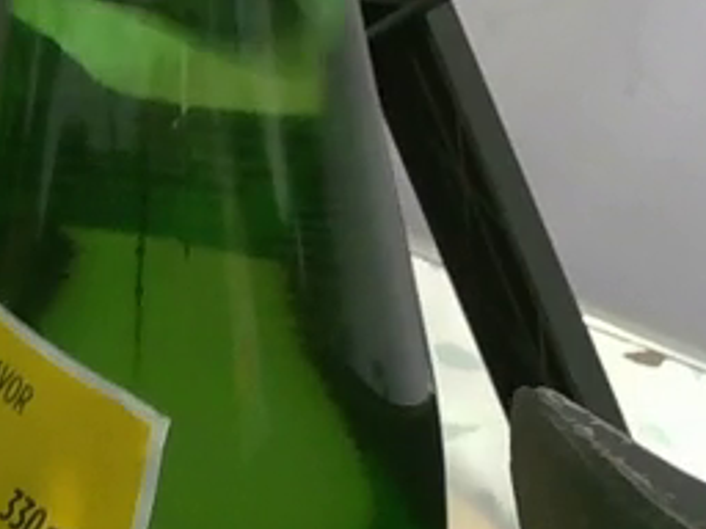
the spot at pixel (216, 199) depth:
97 millimetres
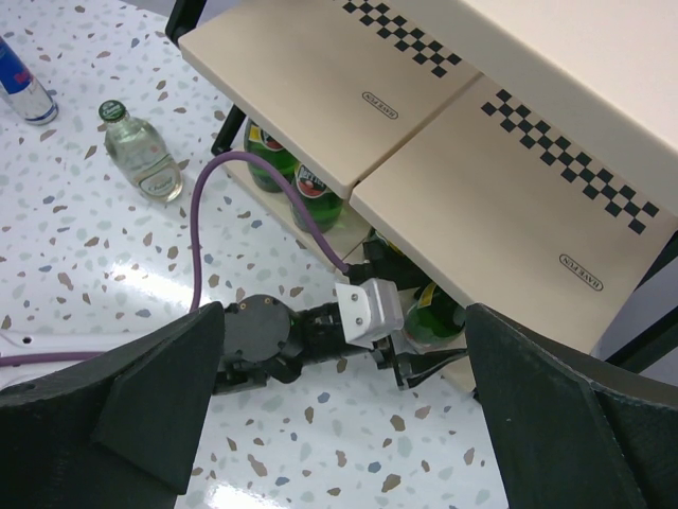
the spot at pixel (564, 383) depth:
80 millimetres
